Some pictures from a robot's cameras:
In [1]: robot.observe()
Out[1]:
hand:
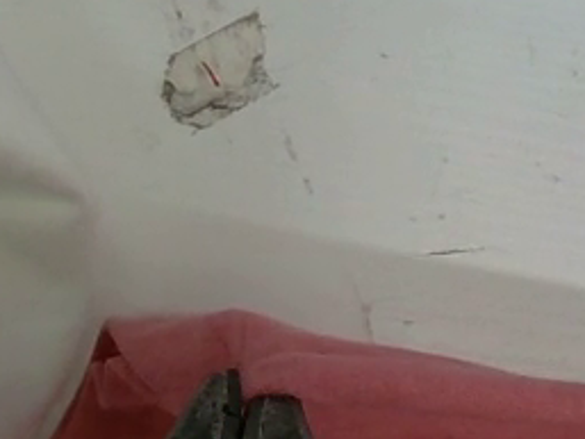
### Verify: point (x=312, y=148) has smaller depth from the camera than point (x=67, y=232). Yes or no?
No.

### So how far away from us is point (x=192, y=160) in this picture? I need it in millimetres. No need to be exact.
Around 215 mm.

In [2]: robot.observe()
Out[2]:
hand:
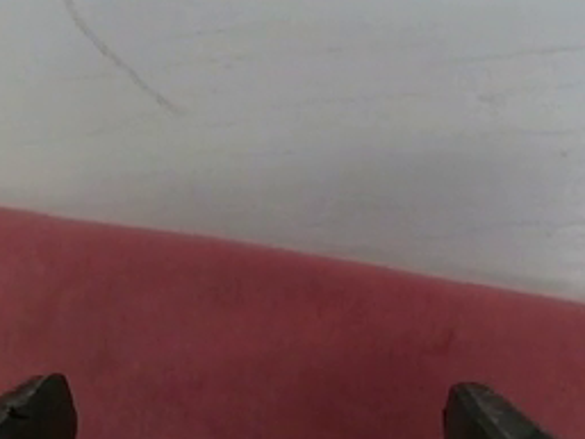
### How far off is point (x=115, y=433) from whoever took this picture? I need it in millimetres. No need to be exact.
Around 188 mm.

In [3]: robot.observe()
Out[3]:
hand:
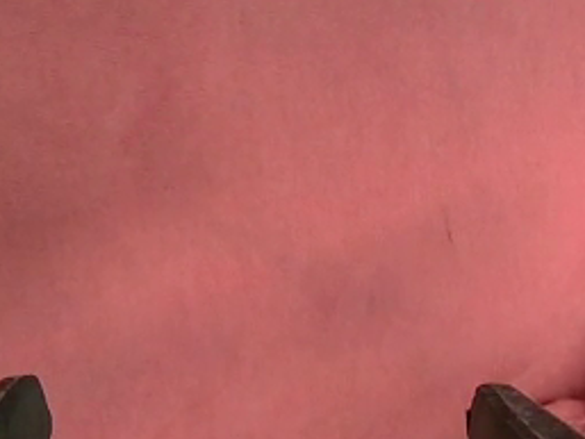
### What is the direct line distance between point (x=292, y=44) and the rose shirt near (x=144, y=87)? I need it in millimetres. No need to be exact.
Around 39 mm.

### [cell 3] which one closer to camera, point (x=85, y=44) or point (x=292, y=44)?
Point (x=85, y=44).

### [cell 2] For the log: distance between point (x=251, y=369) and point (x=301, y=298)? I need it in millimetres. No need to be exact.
Around 18 mm.

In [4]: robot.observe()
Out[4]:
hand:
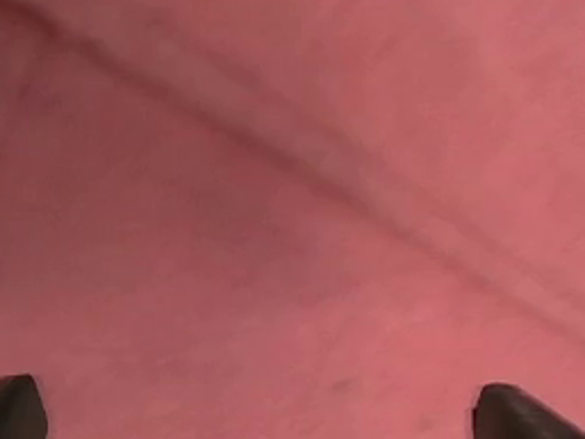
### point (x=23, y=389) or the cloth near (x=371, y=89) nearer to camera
Point (x=23, y=389).

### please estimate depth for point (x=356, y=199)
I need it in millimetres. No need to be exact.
Around 185 mm.

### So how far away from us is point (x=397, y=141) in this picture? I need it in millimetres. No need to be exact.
Around 184 mm.

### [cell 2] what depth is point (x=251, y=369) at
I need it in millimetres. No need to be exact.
Around 182 mm.

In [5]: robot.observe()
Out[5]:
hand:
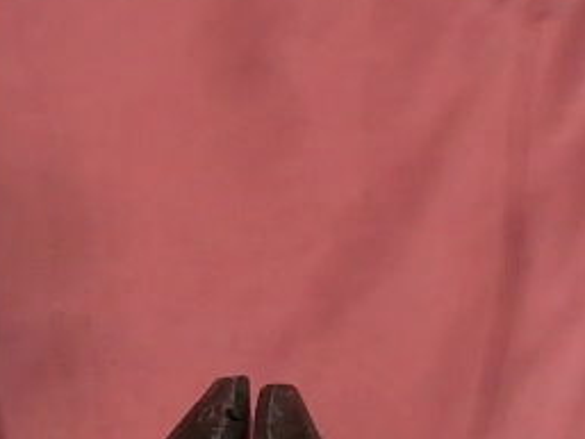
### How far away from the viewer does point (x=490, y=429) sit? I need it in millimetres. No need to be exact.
Around 284 mm.

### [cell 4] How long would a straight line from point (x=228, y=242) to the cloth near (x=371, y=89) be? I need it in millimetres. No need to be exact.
Around 42 mm.

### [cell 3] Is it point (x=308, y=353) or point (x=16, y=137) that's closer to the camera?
Point (x=16, y=137).

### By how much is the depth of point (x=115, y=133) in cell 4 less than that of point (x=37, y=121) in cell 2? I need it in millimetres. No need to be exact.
26 mm.

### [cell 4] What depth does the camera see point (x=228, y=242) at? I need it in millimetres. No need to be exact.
Around 183 mm.

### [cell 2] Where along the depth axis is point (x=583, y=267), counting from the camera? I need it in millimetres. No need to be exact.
Around 168 mm.

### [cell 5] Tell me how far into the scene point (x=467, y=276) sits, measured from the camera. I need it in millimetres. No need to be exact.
Around 275 mm.

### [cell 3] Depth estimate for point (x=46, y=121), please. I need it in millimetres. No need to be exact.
Around 183 mm.

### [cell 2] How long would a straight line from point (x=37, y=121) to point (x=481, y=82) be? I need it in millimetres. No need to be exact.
Around 95 mm.

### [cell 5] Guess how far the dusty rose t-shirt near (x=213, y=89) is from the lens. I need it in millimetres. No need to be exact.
Around 224 mm.

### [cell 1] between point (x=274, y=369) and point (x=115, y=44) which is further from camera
Point (x=115, y=44).

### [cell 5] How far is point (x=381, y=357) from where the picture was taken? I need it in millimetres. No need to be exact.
Around 256 mm.

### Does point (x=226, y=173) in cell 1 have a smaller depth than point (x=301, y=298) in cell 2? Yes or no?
No.

